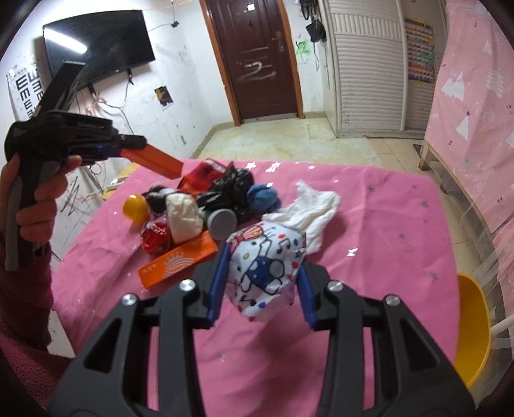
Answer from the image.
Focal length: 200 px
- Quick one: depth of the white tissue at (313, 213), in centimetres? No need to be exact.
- 19 centimetres
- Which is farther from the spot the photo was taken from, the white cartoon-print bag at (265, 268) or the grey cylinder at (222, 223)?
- the grey cylinder
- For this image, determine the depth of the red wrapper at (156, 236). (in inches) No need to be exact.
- 8 inches
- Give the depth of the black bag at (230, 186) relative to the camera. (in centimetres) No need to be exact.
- 22 centimetres
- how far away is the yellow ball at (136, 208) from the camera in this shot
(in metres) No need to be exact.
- 0.24 metres
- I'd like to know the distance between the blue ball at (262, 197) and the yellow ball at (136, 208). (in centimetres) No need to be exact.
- 18 centimetres
